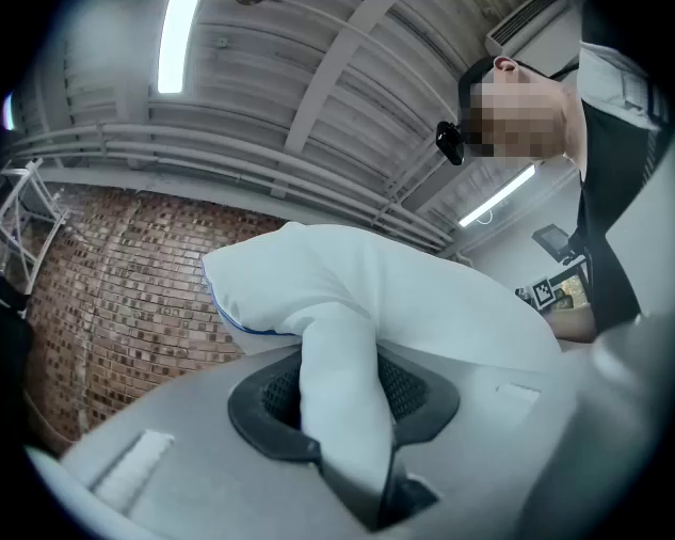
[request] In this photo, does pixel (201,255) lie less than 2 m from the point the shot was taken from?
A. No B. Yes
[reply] B.
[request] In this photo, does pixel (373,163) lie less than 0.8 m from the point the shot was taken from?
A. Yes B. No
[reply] B.
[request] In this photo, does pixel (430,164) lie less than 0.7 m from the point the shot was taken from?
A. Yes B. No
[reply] B.
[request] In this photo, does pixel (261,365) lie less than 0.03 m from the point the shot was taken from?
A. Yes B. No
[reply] B.
